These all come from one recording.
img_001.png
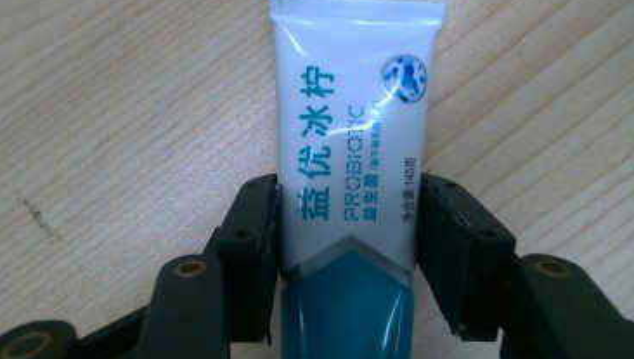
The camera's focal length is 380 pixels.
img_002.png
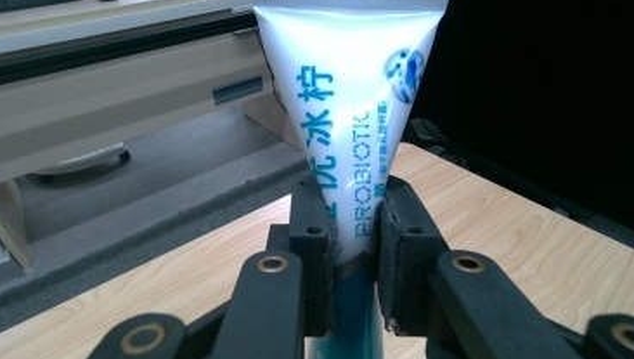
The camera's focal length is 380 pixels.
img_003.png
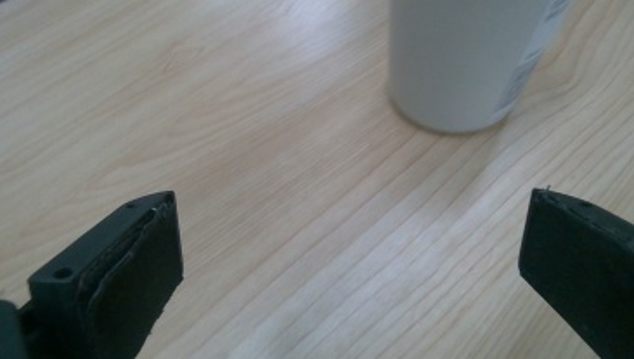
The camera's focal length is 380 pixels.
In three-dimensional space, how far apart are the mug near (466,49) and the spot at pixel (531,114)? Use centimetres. 8 cm
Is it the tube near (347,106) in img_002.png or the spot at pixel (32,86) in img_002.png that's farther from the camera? the spot at pixel (32,86) in img_002.png
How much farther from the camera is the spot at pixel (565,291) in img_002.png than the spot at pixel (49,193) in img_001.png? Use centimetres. 26 cm
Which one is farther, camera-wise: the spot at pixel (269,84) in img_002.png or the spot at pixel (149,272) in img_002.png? the spot at pixel (269,84) in img_002.png
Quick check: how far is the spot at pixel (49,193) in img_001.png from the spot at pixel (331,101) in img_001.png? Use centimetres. 9 cm
